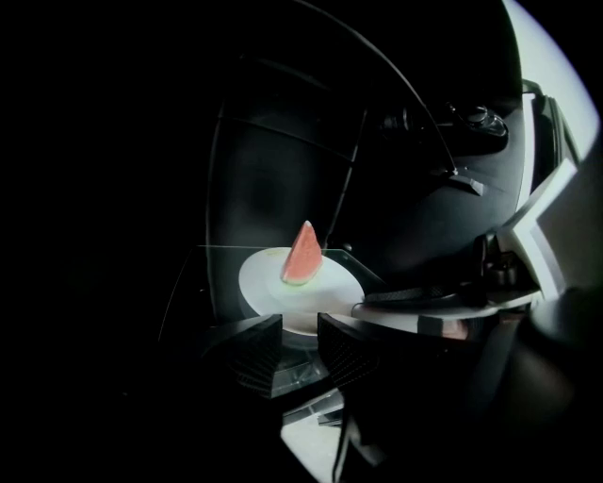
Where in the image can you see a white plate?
(274, 284)

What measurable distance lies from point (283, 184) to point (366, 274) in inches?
9.83

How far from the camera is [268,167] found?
0.234m

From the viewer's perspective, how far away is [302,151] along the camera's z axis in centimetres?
24.4

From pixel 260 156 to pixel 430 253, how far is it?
0.319m

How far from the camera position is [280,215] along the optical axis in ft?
0.948

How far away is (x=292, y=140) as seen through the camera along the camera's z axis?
0.739 feet

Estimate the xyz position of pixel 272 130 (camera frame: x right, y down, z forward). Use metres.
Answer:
(-0.049, -0.192, 0.205)

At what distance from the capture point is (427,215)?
0.581ft

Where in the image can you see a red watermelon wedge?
(303, 256)

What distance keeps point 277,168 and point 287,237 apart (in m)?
0.147

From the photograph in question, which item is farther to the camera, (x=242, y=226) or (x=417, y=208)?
(x=242, y=226)

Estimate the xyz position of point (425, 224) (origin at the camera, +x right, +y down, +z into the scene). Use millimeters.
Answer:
(194, -28, 181)

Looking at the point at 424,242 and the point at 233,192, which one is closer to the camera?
the point at 424,242

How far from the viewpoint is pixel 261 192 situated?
9.91 inches

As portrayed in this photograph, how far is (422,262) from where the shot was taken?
0.610ft

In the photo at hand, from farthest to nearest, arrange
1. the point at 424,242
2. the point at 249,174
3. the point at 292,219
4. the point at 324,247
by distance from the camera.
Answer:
the point at 324,247 → the point at 292,219 → the point at 249,174 → the point at 424,242

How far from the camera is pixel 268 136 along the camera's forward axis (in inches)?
8.17

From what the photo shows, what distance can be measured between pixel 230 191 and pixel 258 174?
59 millimetres

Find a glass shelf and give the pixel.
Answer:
(199, 284)
